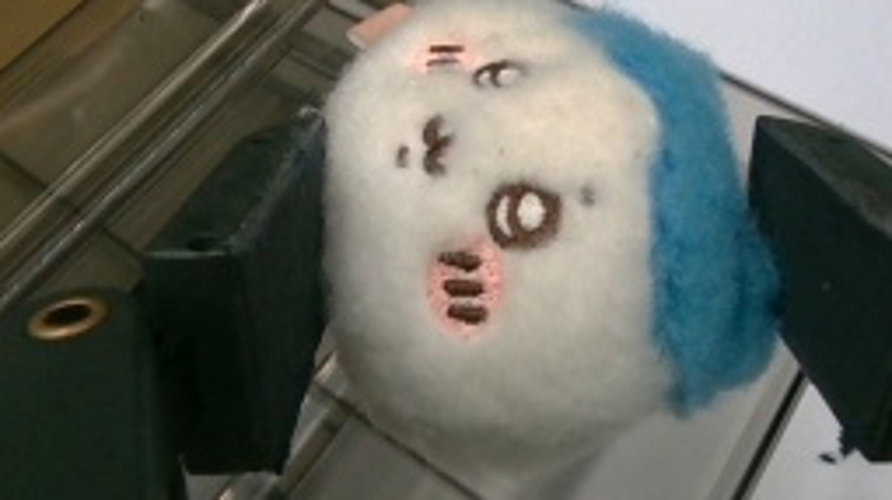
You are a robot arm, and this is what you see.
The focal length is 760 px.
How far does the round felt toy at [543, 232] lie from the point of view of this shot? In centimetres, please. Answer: 9.0
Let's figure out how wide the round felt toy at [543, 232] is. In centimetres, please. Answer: 5.5
